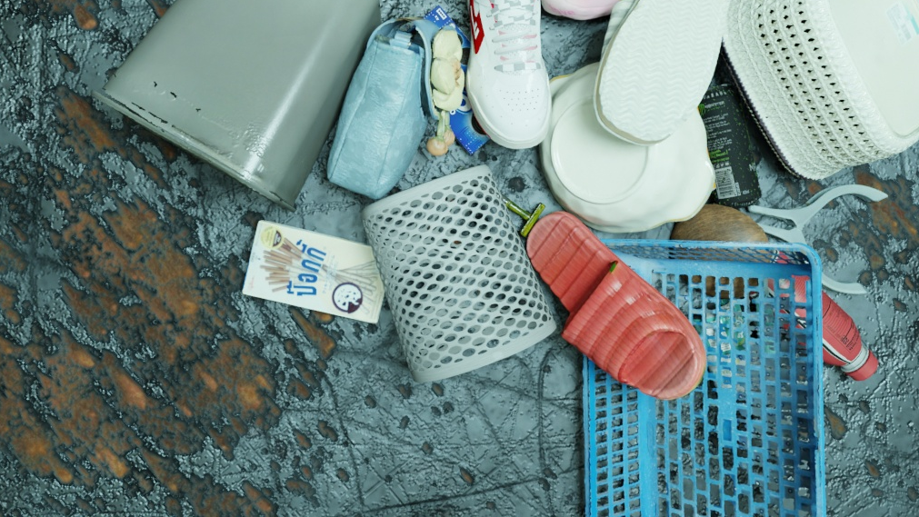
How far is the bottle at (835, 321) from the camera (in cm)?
93.4
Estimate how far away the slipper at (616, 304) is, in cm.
85.4
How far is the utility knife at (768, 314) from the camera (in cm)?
91.3
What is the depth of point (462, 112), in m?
0.908
